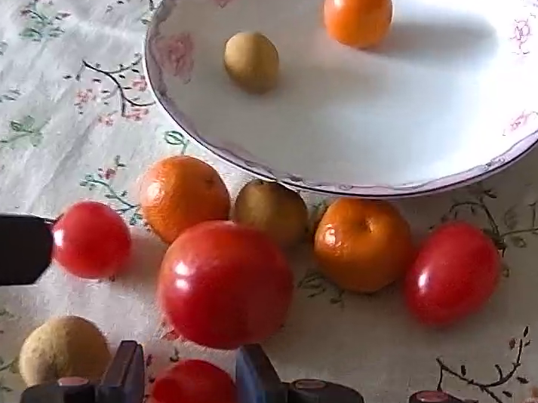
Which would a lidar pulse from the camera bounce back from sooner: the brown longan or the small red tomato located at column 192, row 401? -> the small red tomato
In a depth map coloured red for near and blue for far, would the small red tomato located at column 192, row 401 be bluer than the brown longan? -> no
